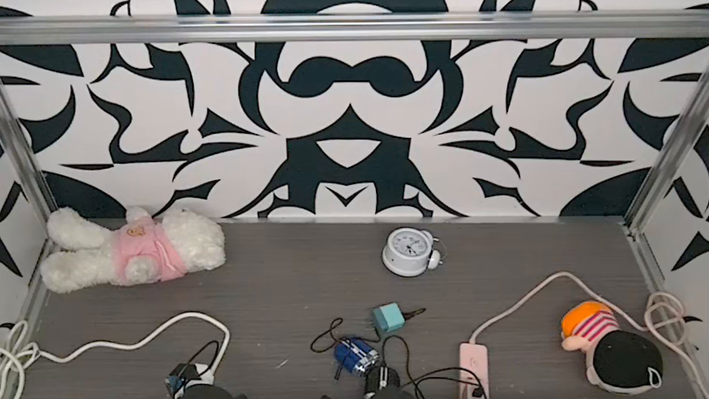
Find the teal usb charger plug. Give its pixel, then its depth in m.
(390, 316), 1.043 m
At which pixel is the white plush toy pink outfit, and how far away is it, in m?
(83, 255), 1.033 m
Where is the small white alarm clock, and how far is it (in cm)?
(407, 250), 112.6 cm
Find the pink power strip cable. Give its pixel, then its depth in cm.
(664, 314), 113.3 cm
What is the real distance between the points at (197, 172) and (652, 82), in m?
0.815
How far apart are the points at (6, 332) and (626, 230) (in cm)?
120.7
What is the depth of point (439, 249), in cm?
114.3
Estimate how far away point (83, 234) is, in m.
1.085
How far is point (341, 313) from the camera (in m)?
1.072
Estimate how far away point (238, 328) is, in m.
1.033
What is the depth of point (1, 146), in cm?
108.0
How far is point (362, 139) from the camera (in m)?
1.116
